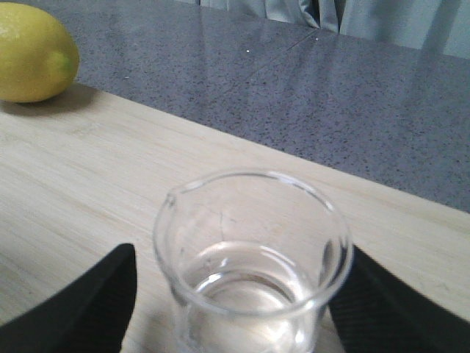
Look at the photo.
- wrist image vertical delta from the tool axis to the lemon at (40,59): up by 0.06 metres
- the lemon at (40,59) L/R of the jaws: left
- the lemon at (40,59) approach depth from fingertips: 0.14 metres
